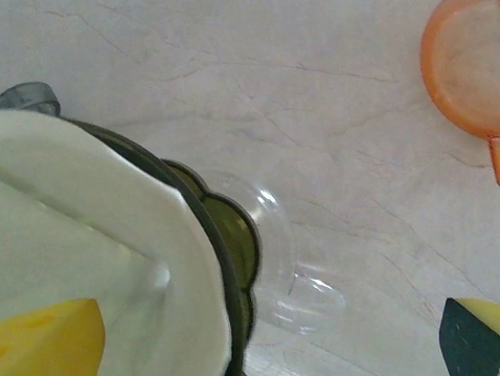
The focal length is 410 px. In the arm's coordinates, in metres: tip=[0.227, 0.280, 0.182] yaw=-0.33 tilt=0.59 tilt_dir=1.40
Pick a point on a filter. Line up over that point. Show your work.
Filter: pixel (61, 225)
Spot straight below the gripper: (299, 252)
Offset right in the picture: about -0.058 m
Offset up in the picture: about 0.020 m
Picture right, in the arm's axes = (cos(yaw), sin(yaw)) = (cos(-0.33), sin(-0.33)) = (0.946, -0.324)
Picture up, in the arm's axes = (-sin(yaw), cos(yaw)) = (0.324, 0.946)
Move = offset right * picture right + offset up * picture up = -0.058 * (0.946, -0.324) + 0.020 * (0.324, 0.946) = (-0.048, 0.038) m
Goal = tip + move = (0.227, 0.280) + (-0.048, 0.038) = (0.179, 0.318) m
Distance to move = sqrt((-0.048)^2 + 0.038^2) = 0.061 m
Already lined up (within 0.02 m)? 0.061 >= 0.02, so no
